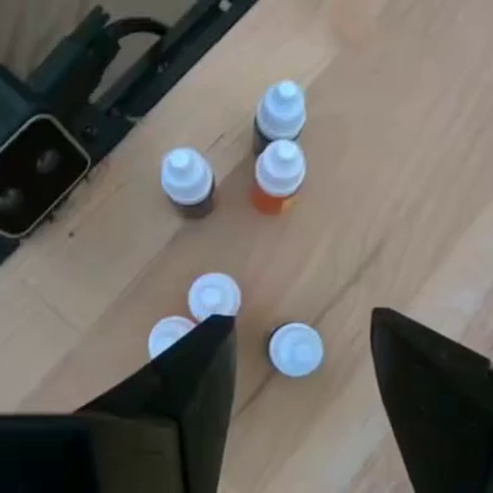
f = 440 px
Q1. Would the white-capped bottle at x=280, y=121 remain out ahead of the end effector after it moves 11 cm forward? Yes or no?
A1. no

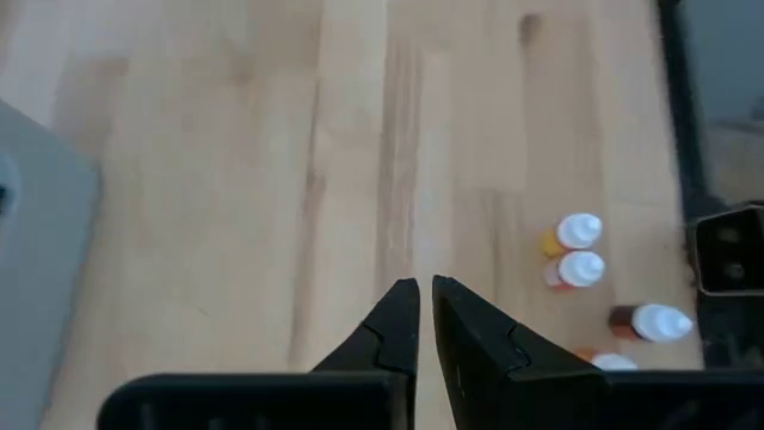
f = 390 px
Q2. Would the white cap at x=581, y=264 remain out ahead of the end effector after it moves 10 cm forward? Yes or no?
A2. no

